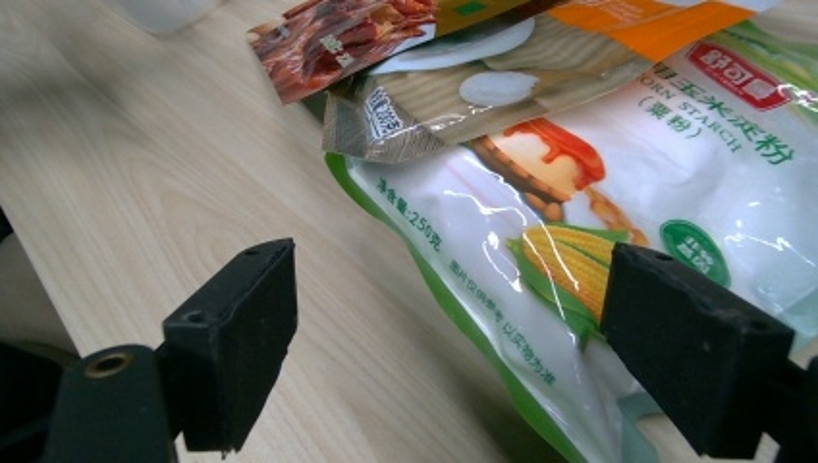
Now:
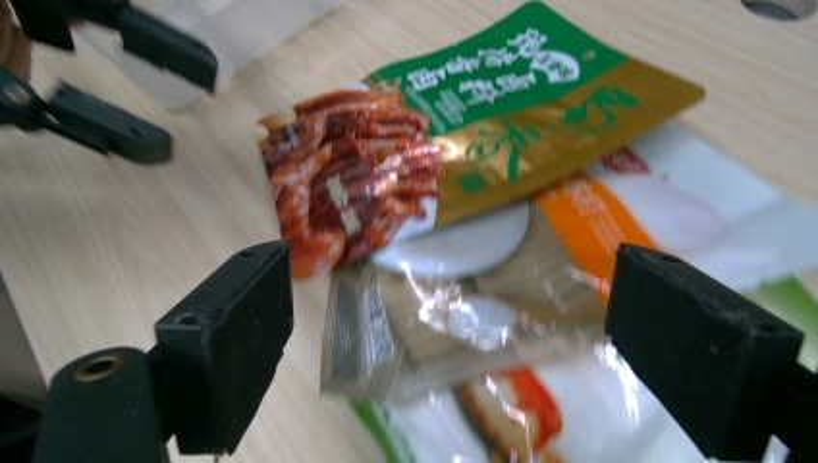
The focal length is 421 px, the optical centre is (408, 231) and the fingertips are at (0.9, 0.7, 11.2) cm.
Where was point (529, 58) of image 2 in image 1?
out of view
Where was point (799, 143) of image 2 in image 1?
out of view
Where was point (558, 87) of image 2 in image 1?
out of view
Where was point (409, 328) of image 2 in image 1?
[417, 105]
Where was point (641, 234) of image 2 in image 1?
[661, 4]
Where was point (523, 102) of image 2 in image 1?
out of view
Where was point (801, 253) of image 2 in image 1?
out of view
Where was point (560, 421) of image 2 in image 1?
[601, 165]
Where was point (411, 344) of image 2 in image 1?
[421, 115]
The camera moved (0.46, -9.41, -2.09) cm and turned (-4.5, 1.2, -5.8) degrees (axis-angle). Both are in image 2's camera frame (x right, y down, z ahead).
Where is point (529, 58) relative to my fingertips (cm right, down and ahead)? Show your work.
In image 1: out of view, so can't triangulate
Estimated depth ~ 27.0 cm
Right of the camera = (x - centre x) * depth / focal length = (529 - 408) * 27.0 / 421 = 7.8 cm
Down from the camera = (y - centre y) * depth / focal length = (58 - 231) * 27.0 / 421 = -11.1 cm
Offset = (right, down, depth) - fingertips = (7.8, -11.1, 27.0) - (0.9, 0.7, 11.2) = (6.9, -11.8, 15.8) cm
Between the fingers? no
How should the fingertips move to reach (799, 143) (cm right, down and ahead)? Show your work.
In image 1: out of view, so can't triangulate
Estimated depth ~ 23.7 cm
Right of the camera ~ 22.2 cm
Down from the camera ~ -5.0 cm
Offset = (right, down, depth) - fingertips = (22.2, -5.0, 23.7) - (0.9, 0.7, 11.2) = (21.3, -5.7, 12.5) cm
Between the fingers? no
